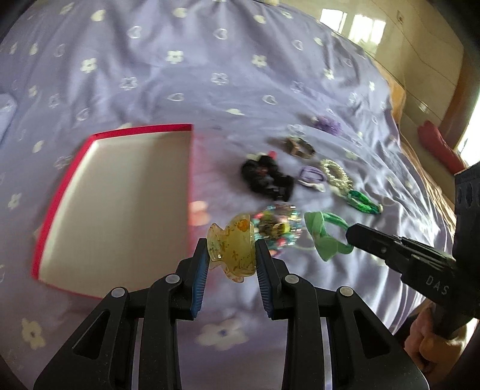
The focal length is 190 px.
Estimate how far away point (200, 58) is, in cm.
39.4
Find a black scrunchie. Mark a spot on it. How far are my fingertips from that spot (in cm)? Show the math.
Where the fingertips would meet: at (231, 245), depth ≈ 13.1 cm
Black scrunchie: at (255, 172), depth ≈ 26.0 cm
Forward = object depth − fingertip depth = 26.0 − 13.1 = 12.9 cm
Right of the fingertips ≈ 3.4 cm
Down from the fingertips ≈ -7.0 cm
Total distance = √(forward² + right² + down²) = √(12.9² + 3.4² + (-7.0)²) = 15.1 cm
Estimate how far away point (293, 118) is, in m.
0.423
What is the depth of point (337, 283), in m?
0.172
